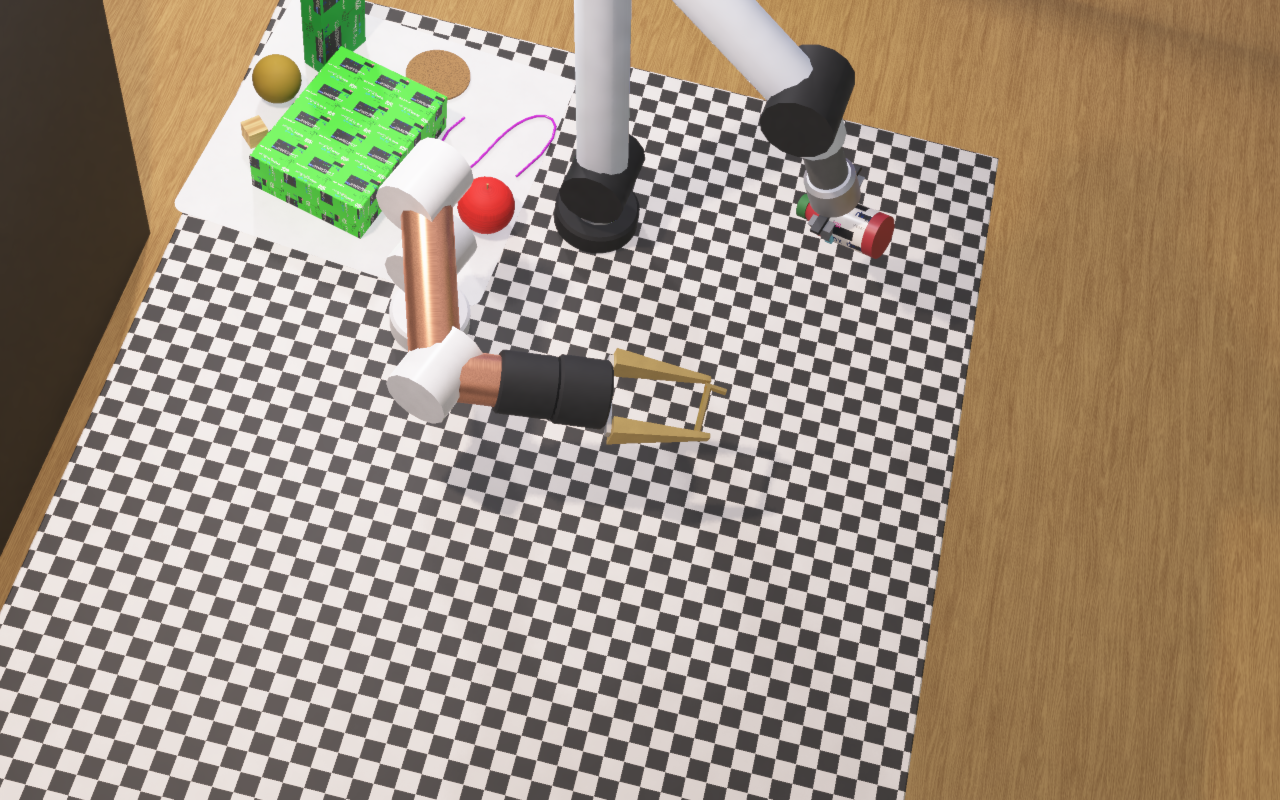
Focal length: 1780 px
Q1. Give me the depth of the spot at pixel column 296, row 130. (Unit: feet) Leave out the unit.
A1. 7.7

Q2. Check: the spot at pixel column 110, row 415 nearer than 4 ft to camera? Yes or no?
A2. No.

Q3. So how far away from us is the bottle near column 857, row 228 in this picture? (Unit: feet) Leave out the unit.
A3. 7.2

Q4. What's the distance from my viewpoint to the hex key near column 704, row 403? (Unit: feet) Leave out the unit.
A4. 6.8

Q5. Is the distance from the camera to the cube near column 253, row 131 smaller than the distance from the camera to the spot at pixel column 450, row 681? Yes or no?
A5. No.

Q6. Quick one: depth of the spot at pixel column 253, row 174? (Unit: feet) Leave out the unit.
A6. 7.7

